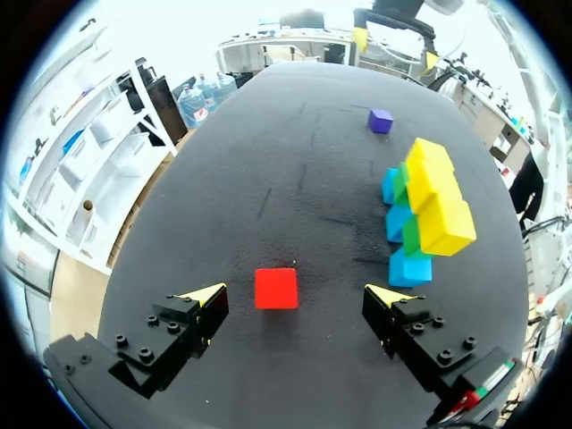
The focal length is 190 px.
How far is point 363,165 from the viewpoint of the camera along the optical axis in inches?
8.97

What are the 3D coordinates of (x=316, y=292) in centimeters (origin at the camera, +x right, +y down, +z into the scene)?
(1.9, 6.5, 15.5)

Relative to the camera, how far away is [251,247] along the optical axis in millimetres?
178

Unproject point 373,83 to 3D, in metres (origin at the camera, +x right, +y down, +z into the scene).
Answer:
(0.220, -0.379, 0.394)

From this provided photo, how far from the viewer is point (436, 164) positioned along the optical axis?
107 millimetres

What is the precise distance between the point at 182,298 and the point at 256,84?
49.5 cm

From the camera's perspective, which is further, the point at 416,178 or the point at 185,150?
the point at 185,150

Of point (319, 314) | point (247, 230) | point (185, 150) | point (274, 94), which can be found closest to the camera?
point (319, 314)

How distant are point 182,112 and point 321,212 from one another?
199.9 cm

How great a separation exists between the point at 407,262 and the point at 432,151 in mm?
93

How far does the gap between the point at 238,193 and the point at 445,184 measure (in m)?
0.20

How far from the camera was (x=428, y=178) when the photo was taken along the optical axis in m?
0.10

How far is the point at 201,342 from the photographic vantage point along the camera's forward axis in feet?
0.21

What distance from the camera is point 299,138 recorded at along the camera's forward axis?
0.26m

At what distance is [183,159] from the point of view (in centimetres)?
24.9

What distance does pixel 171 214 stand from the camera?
0.20m

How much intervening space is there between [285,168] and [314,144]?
0.202 ft

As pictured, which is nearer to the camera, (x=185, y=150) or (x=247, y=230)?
(x=247, y=230)

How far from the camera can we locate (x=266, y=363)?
0.12m

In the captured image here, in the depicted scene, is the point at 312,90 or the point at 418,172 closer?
the point at 418,172

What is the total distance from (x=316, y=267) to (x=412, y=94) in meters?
0.57

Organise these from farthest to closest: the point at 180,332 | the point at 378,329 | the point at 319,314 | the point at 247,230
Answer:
the point at 247,230
the point at 319,314
the point at 378,329
the point at 180,332

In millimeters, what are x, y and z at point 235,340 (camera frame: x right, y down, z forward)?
(-51, 107, 133)
